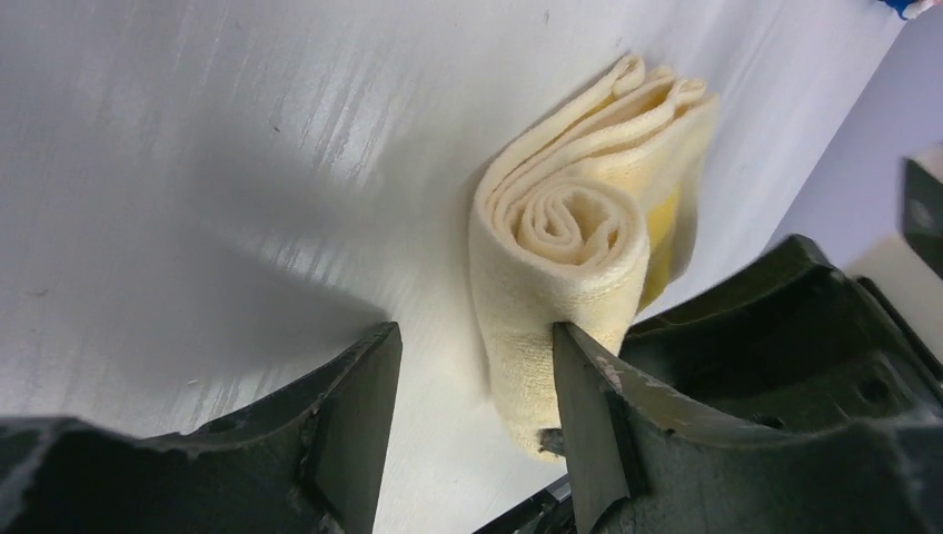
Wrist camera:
fingertip-to-towel @ <584, 221> distance:
5 centimetres
